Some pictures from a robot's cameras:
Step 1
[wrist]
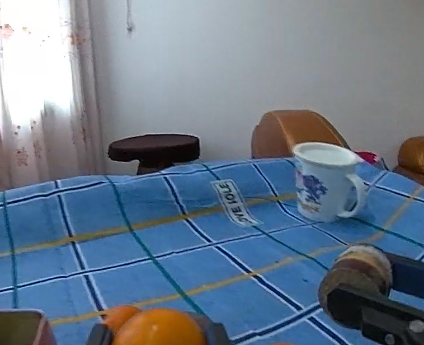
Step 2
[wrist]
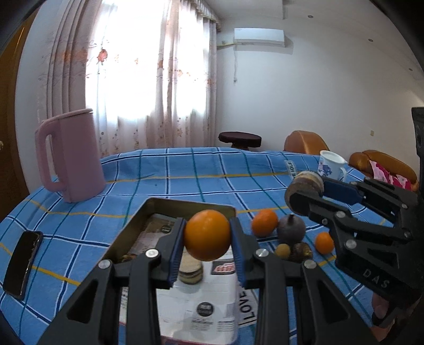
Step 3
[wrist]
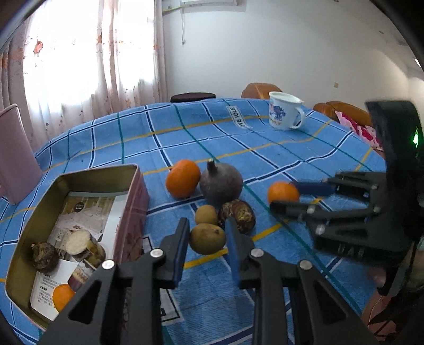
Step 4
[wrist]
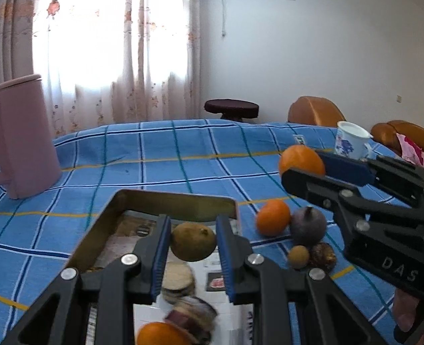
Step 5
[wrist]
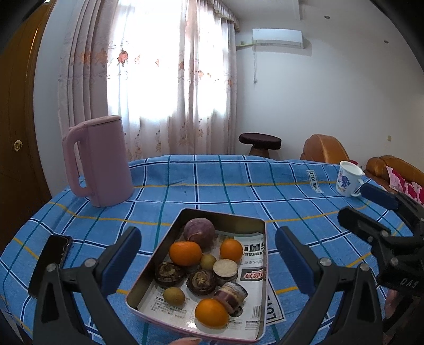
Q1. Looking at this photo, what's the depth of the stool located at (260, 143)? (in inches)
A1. 78.9 in

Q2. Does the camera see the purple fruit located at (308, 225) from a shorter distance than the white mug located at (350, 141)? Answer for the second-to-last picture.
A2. yes

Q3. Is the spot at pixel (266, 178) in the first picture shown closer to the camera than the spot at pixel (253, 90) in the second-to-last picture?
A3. yes

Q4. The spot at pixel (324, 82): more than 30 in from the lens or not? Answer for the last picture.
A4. yes

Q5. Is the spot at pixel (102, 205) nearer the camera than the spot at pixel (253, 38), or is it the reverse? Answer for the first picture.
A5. the spot at pixel (102, 205)

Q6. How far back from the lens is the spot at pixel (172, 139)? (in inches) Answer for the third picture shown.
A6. 13.3 in

